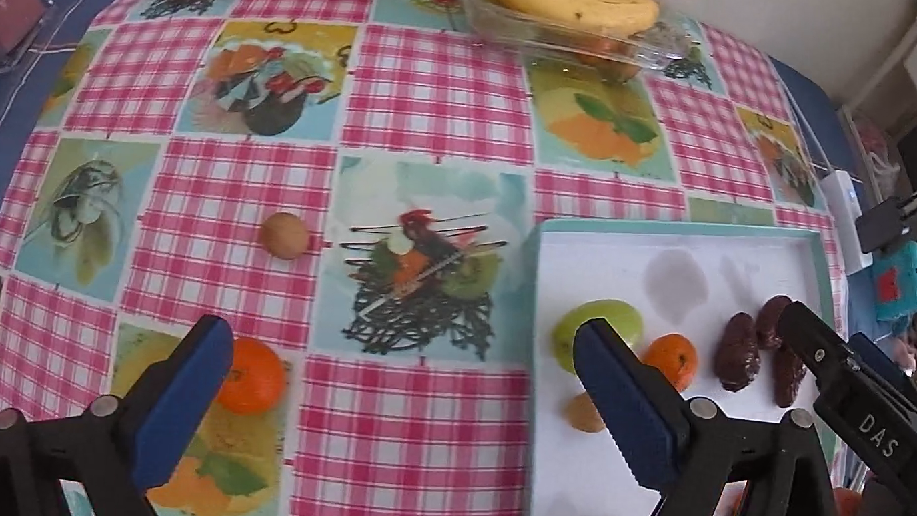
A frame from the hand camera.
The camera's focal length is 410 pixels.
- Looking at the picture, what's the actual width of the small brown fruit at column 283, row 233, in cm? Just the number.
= 2.6
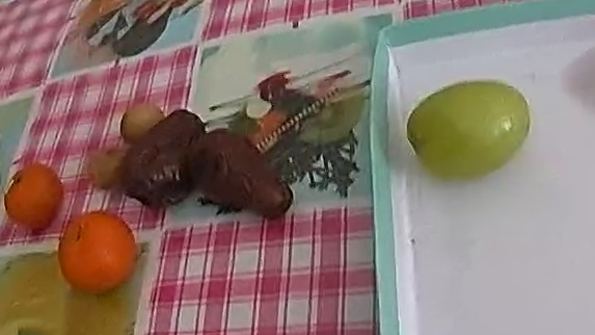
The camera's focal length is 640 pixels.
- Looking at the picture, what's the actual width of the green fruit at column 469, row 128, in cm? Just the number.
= 4.9
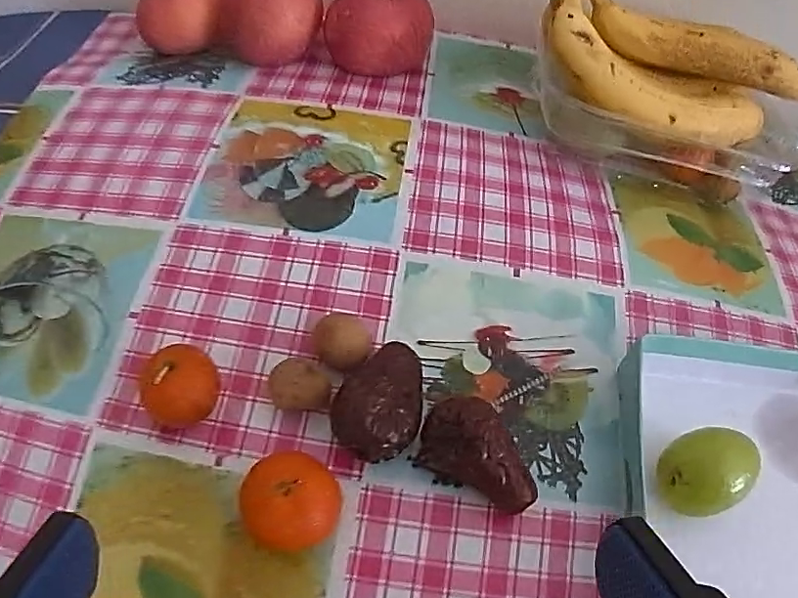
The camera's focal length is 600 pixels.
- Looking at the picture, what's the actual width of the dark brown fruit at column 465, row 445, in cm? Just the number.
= 2.9
